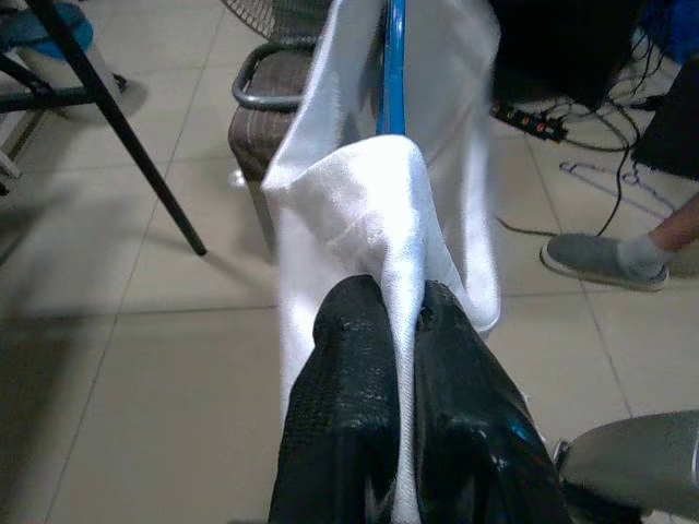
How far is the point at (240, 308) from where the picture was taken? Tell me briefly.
Approximately 1.042 m.

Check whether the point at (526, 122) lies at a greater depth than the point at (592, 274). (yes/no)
Yes.

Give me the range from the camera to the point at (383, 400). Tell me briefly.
Roughly 0.061 m from the viewpoint.

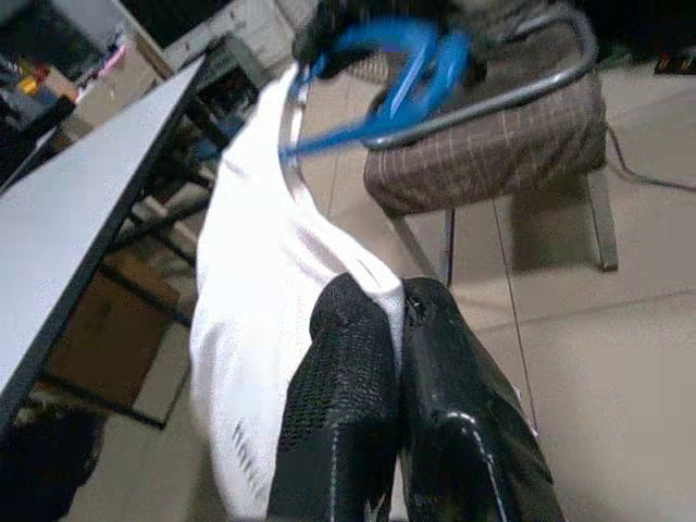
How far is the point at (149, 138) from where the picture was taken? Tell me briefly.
Approximately 0.669 m.

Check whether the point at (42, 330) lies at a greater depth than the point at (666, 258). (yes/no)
No.

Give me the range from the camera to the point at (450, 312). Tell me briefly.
Roughly 0.076 m from the viewpoint.

